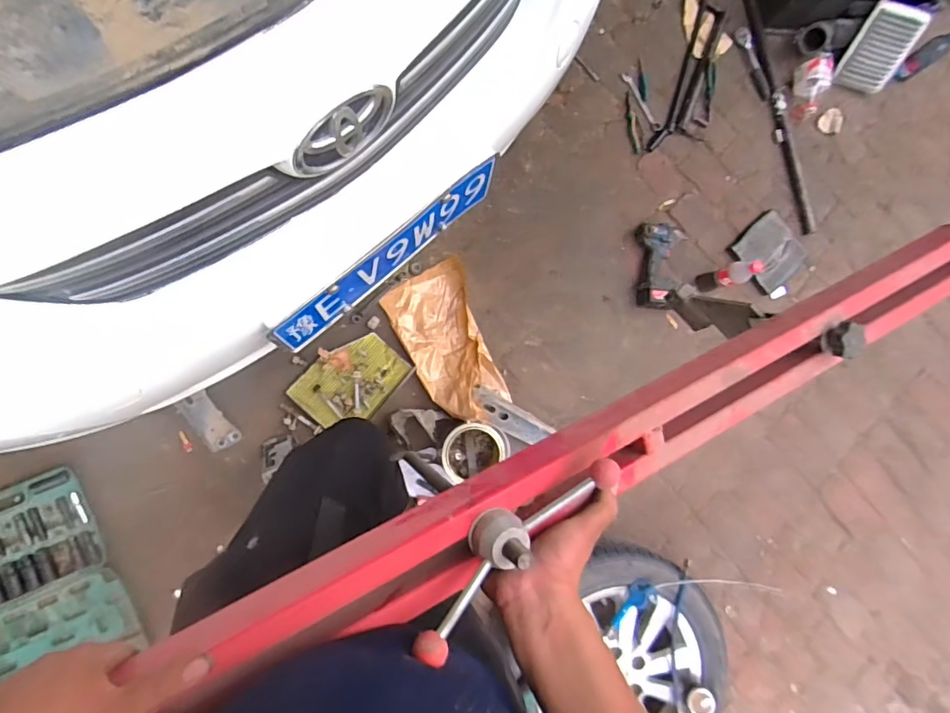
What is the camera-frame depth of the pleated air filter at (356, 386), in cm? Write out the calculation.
Edges: (383, 340), (310, 419)
Physical size across the view ≈ 27.0 cm
Size in the image = √((383 - 310)² + (419 - 340)²) = 108 px
Focal length ≈ 520 px
Depth = focal length · physical size / size in the image = 520 · 27.0 / 108 = 130.0 cm
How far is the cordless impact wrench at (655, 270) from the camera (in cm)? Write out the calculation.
Edges: (658, 222), (658, 308)
Physical size across the view ≈ 22.7 cm
Size in the image = 308 - 222 = 86 px
Depth = focal length · physical size / size in the image = 520 · 22.7 / 86 = 137.3 cm
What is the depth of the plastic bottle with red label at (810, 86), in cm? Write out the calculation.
Edges: (814, 56), (807, 118)
Physical size across the view ≈ 15.9 cm
Size in the image = √((814 - 807)² + (118 - 56)²) = 62 px
Depth = focal length · physical size / size in the image = 520 · 15.9 / 62 = 133.4 cm
